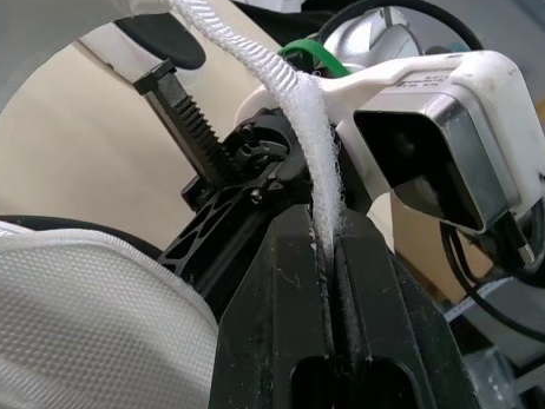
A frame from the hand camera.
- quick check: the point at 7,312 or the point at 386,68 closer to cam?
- The point at 7,312 sits closer.
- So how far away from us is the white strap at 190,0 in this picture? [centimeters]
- Roughly 8 centimetres from the viewpoint.
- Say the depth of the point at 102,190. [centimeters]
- The camera is 21 centimetres from the point at 102,190.
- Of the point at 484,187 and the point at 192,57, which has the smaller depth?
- It looks like the point at 484,187 is nearer.
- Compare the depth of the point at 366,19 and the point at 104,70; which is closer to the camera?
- The point at 366,19 sits closer.
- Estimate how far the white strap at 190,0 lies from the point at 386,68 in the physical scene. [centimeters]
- Just about 9 centimetres.
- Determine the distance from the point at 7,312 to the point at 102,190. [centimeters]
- Around 13 centimetres, point to point.
